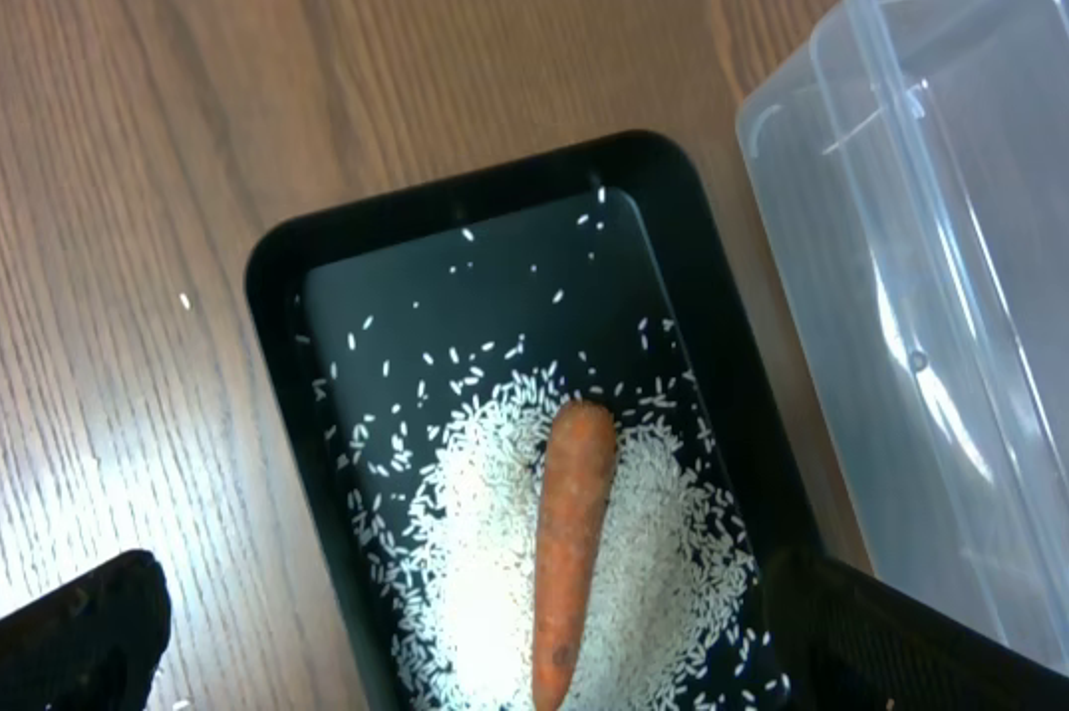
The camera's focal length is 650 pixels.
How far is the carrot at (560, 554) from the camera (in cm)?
26.4
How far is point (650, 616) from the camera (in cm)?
28.1
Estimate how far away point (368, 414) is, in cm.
27.5
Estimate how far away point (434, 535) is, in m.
0.27
